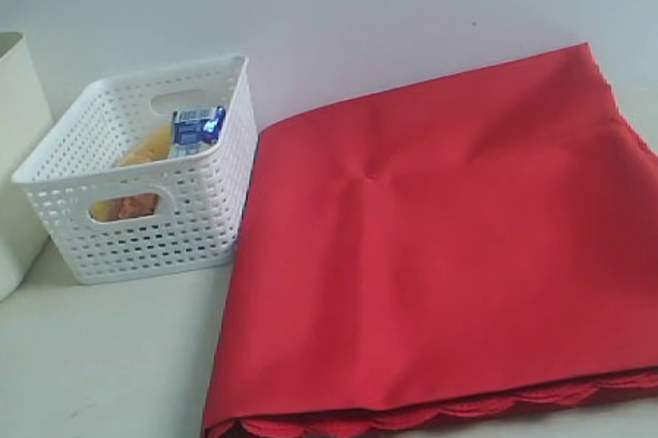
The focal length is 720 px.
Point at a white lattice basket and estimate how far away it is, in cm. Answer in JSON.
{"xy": [205, 224], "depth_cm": 50.5}
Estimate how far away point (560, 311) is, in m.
0.391
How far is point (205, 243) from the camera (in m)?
0.515
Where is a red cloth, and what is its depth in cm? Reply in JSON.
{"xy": [466, 246], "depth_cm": 46.9}
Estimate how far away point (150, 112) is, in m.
0.665
